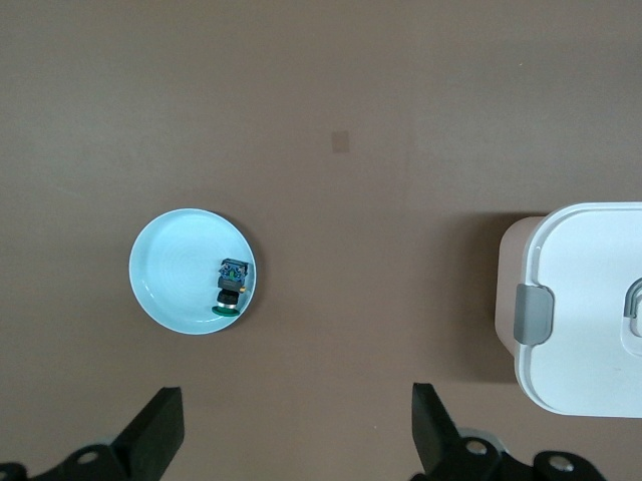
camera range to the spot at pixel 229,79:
53.5 centimetres
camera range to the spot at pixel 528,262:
40.8 centimetres
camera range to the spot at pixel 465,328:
57.1 centimetres
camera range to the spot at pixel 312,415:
59.7 centimetres
